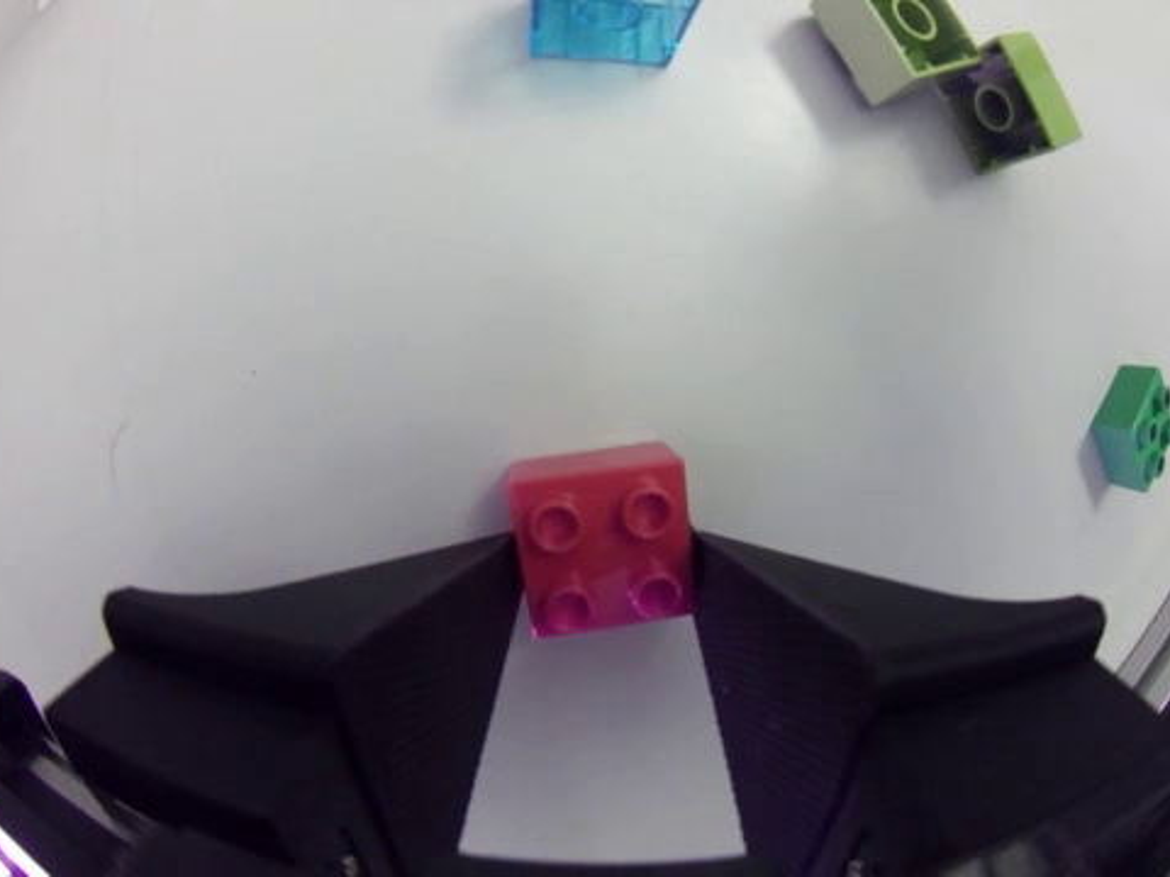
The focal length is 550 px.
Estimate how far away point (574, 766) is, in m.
0.122
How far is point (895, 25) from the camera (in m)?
0.094
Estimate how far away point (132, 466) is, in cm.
10.2
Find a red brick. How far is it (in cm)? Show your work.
Location: (605, 522)
Edges: (518, 550), (687, 528)
Apparent size = √((687 − 518)² + (550 − 528)²) = 170 px
Actual size ≈ 3.1 cm
Distance = focal length × actual size ÷ apparent size = 550 × 3.1 ÷ 170 = 10.0 cm
